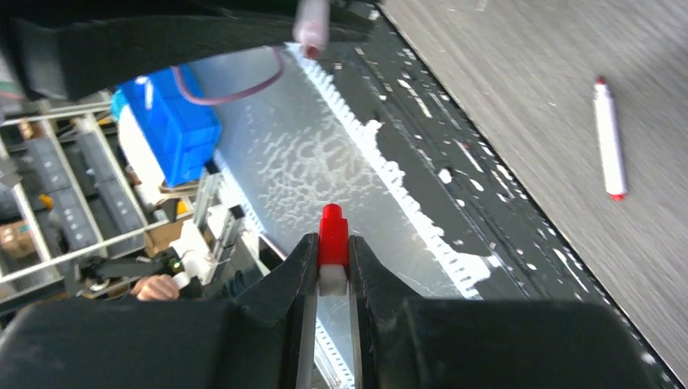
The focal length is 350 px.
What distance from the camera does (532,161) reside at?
0.29 metres

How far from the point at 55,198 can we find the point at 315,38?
4247 millimetres

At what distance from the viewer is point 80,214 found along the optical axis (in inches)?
134.08

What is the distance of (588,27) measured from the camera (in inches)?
9.16

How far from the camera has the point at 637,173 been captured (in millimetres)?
239

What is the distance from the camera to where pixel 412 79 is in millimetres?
343

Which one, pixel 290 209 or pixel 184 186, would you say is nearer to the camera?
pixel 290 209

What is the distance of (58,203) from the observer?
3.36m

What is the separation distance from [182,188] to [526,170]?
35.34 inches

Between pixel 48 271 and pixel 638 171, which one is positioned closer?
pixel 638 171

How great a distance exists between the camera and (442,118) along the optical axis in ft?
1.09

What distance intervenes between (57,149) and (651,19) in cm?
453.4

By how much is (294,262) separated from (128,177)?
424.5 centimetres

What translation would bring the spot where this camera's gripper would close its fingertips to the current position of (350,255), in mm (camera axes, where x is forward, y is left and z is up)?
(-30, -7, -1)

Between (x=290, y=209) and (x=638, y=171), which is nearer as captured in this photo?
(x=638, y=171)

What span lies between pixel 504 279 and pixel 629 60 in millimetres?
206

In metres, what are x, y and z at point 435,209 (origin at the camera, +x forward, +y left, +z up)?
(0.373, -0.101, -0.011)

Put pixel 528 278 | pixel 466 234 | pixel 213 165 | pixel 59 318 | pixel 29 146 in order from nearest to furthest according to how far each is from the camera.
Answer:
pixel 59 318 → pixel 528 278 → pixel 466 234 → pixel 213 165 → pixel 29 146

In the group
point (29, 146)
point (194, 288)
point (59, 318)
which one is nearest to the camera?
point (59, 318)

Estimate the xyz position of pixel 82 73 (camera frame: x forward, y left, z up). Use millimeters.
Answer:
(95, 70, 34)

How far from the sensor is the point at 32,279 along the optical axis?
304.0 cm

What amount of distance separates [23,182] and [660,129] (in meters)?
4.46

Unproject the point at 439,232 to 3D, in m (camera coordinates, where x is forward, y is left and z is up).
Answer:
(0.379, -0.108, -0.037)

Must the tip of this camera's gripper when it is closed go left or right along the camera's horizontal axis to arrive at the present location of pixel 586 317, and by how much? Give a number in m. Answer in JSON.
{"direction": "right", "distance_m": 0.026}

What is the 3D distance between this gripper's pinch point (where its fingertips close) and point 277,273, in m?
0.06

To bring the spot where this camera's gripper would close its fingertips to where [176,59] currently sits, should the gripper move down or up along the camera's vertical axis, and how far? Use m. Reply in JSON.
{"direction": "up", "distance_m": 0.064}

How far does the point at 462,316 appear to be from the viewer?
3.3 centimetres
